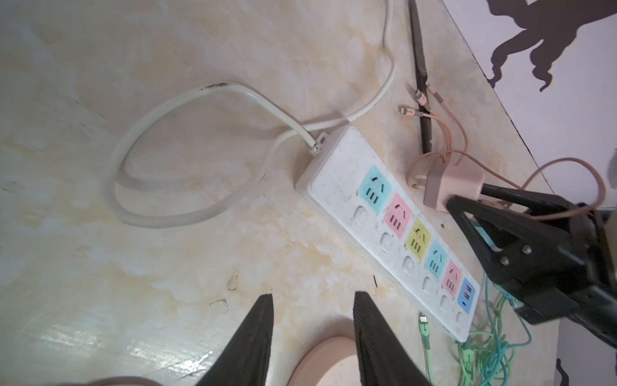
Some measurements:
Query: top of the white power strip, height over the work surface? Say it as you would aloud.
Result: three centimetres
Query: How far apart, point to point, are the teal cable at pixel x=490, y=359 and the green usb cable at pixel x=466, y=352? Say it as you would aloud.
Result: six centimetres
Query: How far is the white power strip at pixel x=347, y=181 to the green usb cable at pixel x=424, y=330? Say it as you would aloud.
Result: twenty-three centimetres
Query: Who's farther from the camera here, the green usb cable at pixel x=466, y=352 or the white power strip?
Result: the green usb cable
